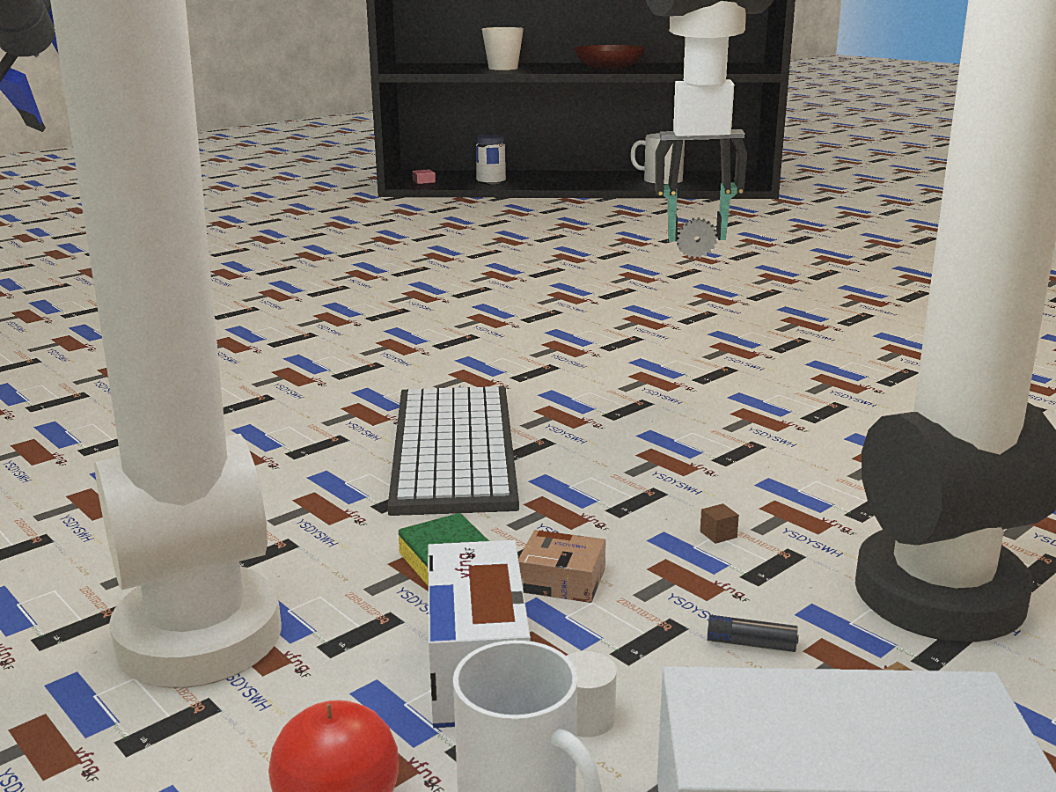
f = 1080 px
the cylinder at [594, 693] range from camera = 75.5 cm
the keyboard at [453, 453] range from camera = 116.8 cm
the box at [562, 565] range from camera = 92.2 cm
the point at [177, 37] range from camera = 64.1 cm
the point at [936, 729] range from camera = 63.7 cm
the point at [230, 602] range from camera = 84.7 cm
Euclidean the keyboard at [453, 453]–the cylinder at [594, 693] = 45.6 cm
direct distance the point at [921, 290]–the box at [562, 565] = 107.6 cm
